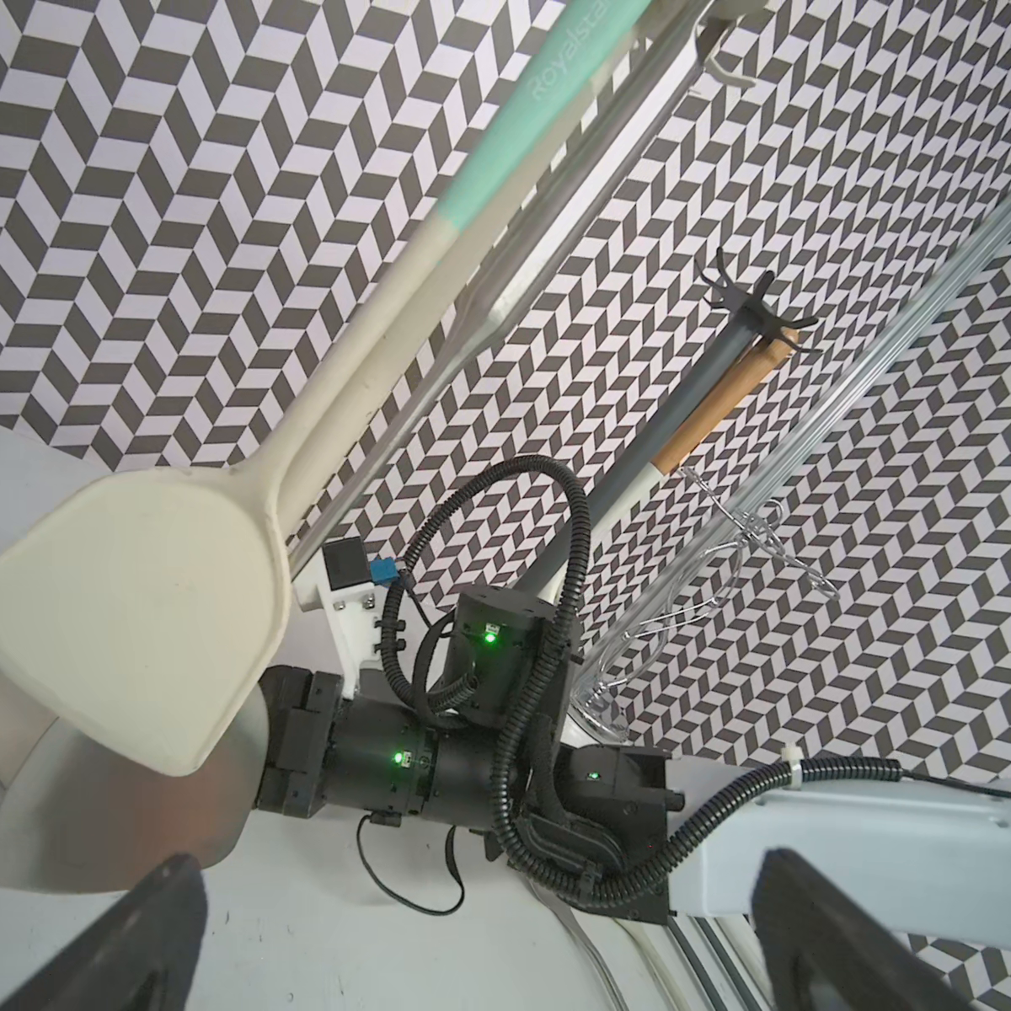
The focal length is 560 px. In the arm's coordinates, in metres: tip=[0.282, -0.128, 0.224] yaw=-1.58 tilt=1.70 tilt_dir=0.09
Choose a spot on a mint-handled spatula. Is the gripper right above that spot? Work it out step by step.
Mint-handled spatula: at (126, 612)
Going straight down, the gripper lands: below the image
Offset right in the image ~ -0.089 m
Offset up in the image ~ 0.109 m
Image right, in the arm's axes = (cos(yaw), sin(yaw)) = (cos(-1.58), sin(-1.58)) = (-0.009, -1.000)
Image up, in the arm's axes = (-sin(yaw), cos(yaw)) = (1.000, -0.009)
Move = offset right * image right + offset up * image up = -0.089 * (-0.009, -1.000) + 0.109 * (1.000, -0.009) = (0.110, 0.088) m
Goal = tip + move = (0.282, -0.128) + (0.110, 0.088) = (0.392, -0.040) m
Length of the move = sqrt(0.110**2 + 0.088**2) = 0.141 m
Lined up (within 0.02 m)? 0.141 >= 0.02, so no
